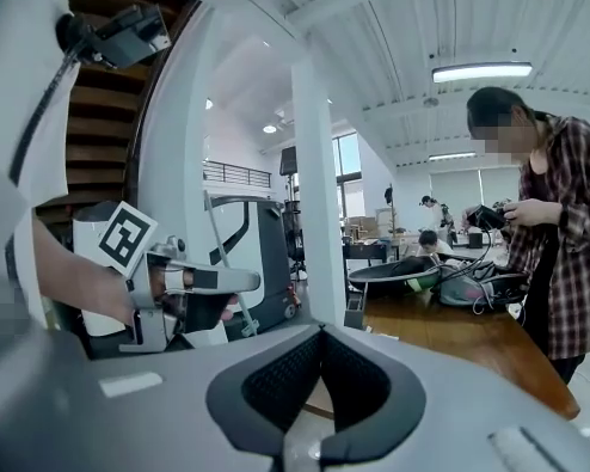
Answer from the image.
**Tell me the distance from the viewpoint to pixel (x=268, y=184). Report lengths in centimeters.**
Estimated at 740.0 centimeters.

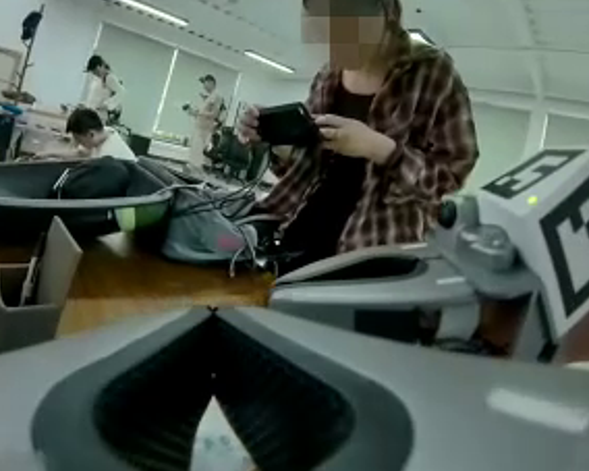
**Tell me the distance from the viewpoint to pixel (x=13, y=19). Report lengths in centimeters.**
Estimated at 274.3 centimeters.

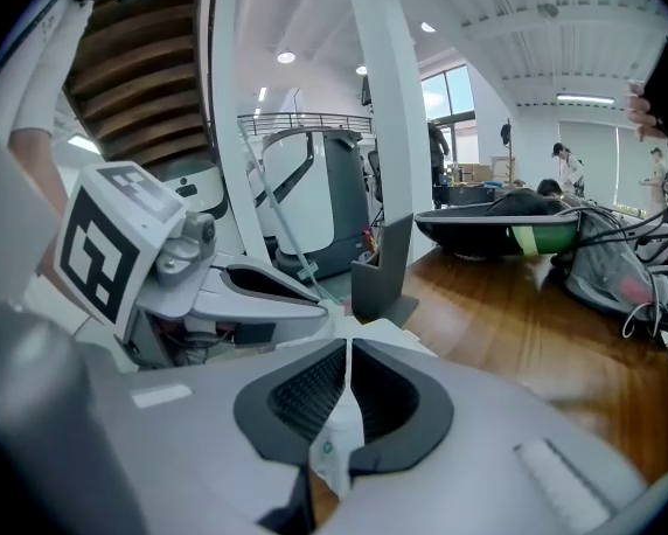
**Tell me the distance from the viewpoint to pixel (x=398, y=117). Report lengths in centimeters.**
Estimated at 69.3 centimeters.

